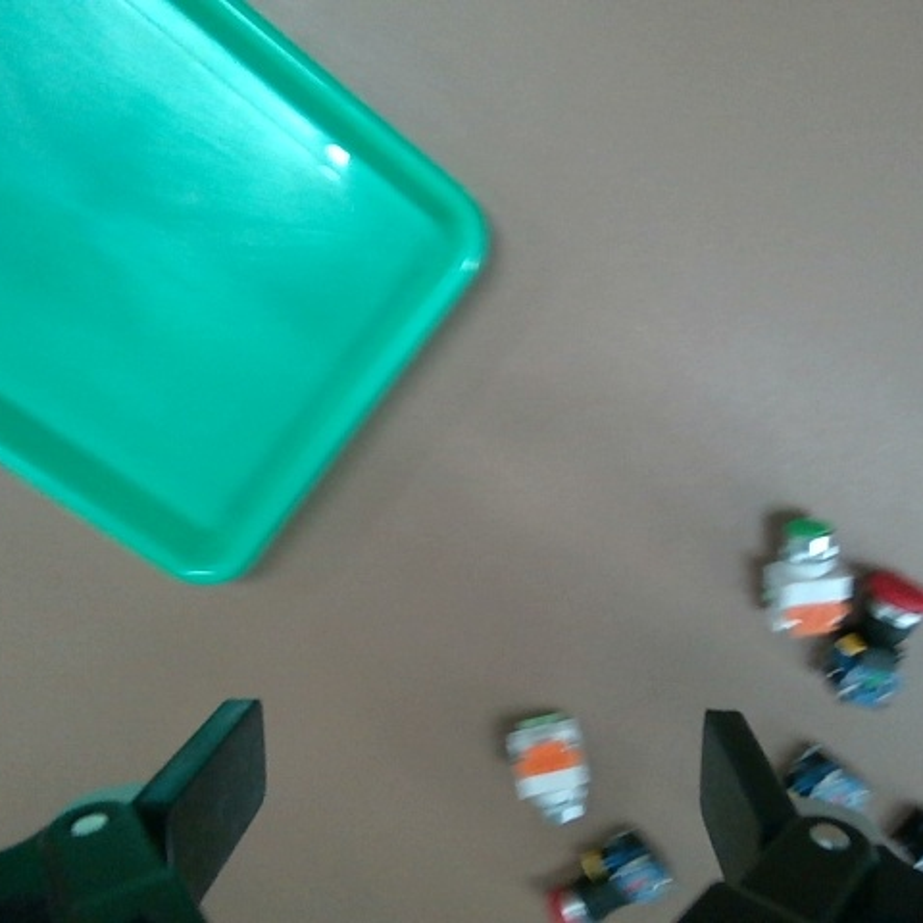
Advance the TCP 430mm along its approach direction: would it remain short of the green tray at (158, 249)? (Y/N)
N.
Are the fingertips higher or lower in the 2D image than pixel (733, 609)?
Lower.
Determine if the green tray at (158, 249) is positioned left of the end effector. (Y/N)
Y.
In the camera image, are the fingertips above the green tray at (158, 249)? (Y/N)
N.
